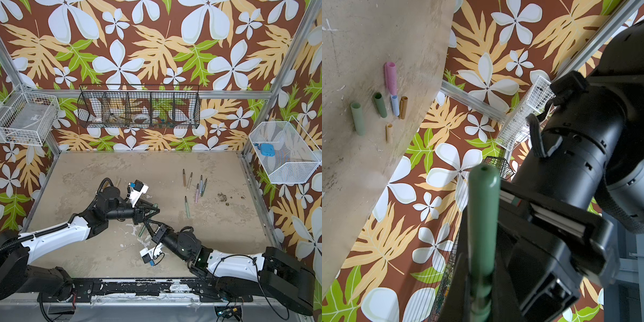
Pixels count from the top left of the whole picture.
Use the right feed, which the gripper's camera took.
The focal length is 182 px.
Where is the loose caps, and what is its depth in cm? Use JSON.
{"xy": [380, 104], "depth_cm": 31.2}
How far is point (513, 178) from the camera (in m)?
0.14
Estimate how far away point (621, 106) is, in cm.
14.0
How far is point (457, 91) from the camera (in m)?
0.84
